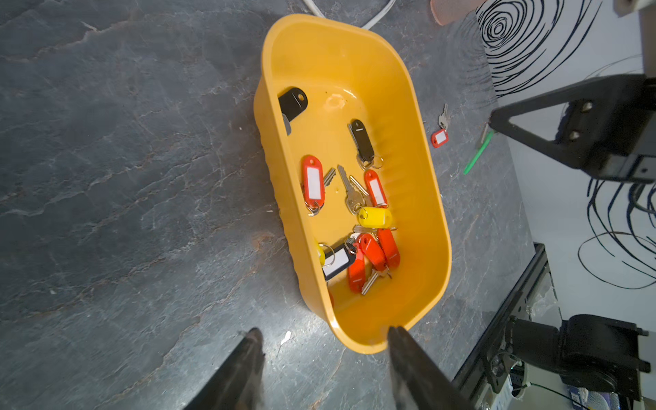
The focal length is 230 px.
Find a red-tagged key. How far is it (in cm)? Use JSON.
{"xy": [372, 181], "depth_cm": 27.5}
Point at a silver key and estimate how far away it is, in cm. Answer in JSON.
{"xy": [354, 197], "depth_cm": 25.6}
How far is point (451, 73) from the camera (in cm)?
42.7
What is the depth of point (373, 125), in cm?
27.7
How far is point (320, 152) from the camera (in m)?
0.24
